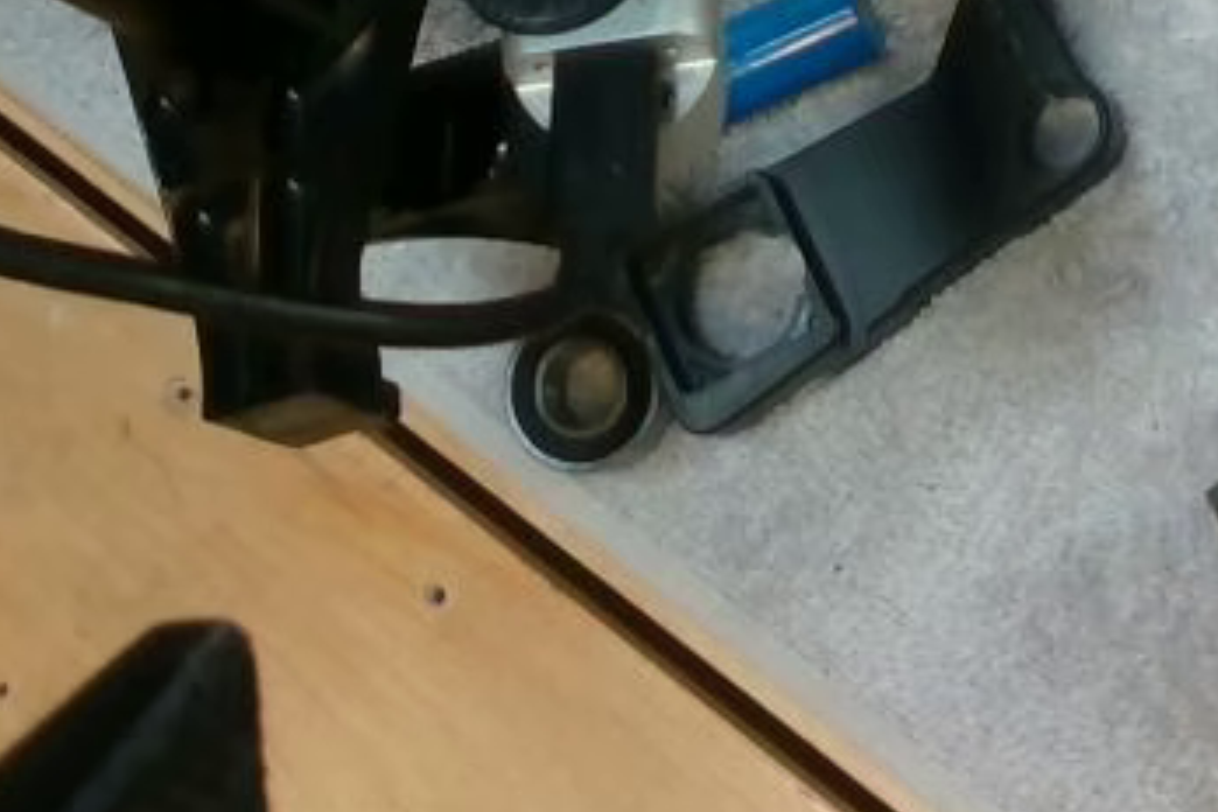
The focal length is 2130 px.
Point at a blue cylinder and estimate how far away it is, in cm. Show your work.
Pixel: (817, 33)
Endpoints: (771, 0), (809, 87)
Apparent size = sqrt((809 - 771)^2 + (87 - 0)^2) = 95 px
Actual size: about 1.7 cm
Distance = focal length * actual size / apparent size = 2130 * 1.7 / 95 = 38.1 cm
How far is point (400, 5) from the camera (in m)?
0.291
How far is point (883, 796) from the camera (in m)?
0.365
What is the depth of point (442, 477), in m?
0.403
